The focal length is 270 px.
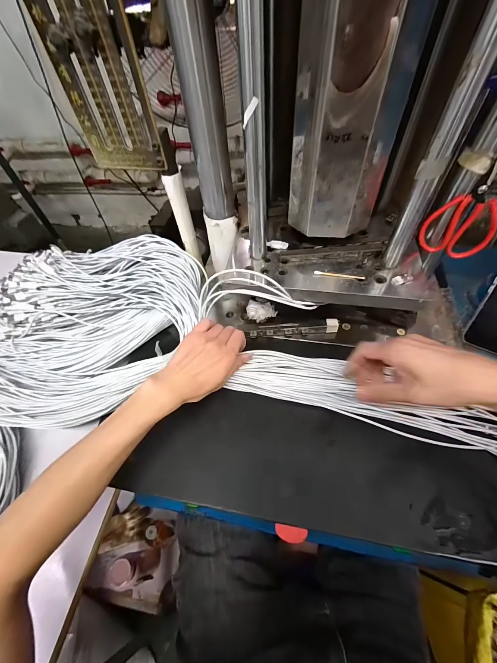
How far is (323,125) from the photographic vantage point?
280 mm

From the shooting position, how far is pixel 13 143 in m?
1.653

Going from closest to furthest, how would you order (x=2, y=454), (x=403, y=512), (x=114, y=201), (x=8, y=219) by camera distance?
(x=403, y=512) → (x=2, y=454) → (x=8, y=219) → (x=114, y=201)

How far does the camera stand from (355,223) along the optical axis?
1.209 ft

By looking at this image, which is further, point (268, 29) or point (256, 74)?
point (268, 29)

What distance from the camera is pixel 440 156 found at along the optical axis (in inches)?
10.89

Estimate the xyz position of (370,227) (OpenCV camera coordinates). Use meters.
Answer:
(0.225, -0.192, 0.504)

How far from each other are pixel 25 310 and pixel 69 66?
1.356ft

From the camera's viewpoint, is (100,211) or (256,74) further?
(100,211)

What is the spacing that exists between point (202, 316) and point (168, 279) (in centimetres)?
9.0

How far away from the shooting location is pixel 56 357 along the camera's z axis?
1.538ft

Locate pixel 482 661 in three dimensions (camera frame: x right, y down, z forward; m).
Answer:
(0.343, 0.484, 0.401)

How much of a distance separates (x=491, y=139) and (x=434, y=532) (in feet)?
1.475

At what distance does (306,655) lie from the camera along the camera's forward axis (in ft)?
1.159

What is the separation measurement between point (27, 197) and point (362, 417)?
1967 mm

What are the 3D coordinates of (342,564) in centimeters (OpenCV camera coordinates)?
(16.9, 41.9, 49.3)

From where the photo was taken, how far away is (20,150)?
1683 millimetres

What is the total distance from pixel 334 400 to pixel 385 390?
10.7 centimetres

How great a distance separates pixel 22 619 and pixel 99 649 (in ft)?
2.621

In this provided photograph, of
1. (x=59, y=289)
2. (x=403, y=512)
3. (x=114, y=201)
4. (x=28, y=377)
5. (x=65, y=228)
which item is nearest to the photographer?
(x=403, y=512)

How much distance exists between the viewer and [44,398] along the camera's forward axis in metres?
0.417

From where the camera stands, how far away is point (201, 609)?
39.7cm

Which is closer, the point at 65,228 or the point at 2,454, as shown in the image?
the point at 2,454
